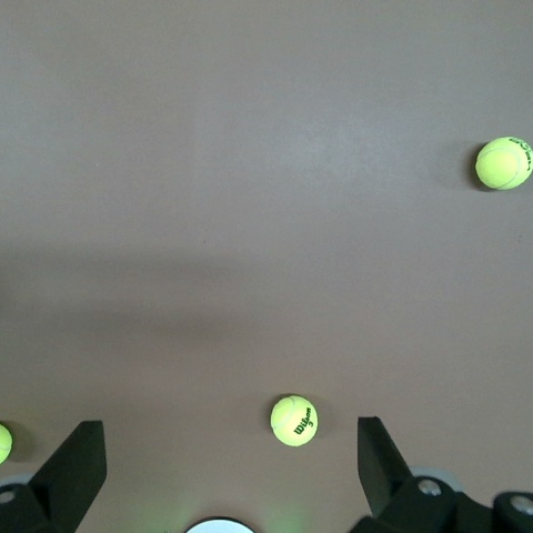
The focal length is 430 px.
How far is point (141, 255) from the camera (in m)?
0.621
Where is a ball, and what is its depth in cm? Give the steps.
Position in the image: (505, 160)
Opposite edges: (505, 138), (505, 189)
Apparent size = 189 - 138 = 51 px
Physical size ~ 6.4 cm
Distance from the camera = focal length * physical size / apparent size = 430 * 6.4 / 51 = 54.0 cm
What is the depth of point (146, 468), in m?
0.680
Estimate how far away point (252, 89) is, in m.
0.579
